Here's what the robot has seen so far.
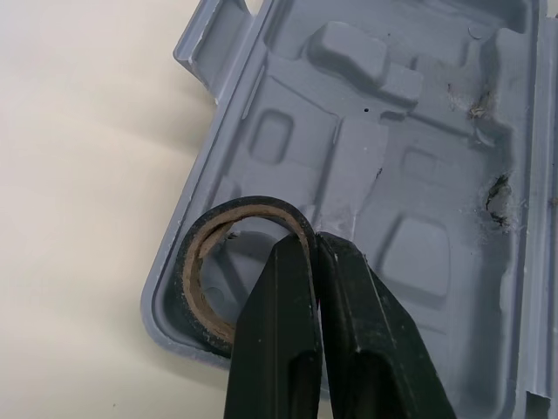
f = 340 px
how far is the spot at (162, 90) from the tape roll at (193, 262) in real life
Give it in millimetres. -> 78
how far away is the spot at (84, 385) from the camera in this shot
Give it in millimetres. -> 102
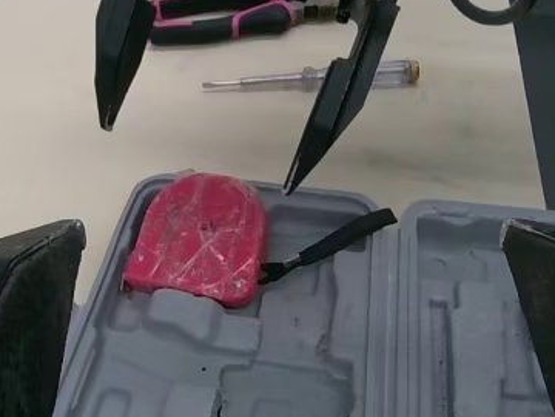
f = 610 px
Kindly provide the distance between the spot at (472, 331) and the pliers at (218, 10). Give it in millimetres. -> 291
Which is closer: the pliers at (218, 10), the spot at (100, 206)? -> spot at (100, 206)
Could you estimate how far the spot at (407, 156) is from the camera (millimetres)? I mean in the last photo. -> 331
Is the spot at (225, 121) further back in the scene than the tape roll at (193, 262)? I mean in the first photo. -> Yes
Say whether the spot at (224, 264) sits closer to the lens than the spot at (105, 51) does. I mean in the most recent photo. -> No
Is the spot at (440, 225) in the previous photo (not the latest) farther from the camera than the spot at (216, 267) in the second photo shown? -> No
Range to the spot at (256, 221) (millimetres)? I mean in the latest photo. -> 276
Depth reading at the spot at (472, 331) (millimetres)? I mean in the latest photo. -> 242
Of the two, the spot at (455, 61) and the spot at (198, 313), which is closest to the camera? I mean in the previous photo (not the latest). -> spot at (198, 313)
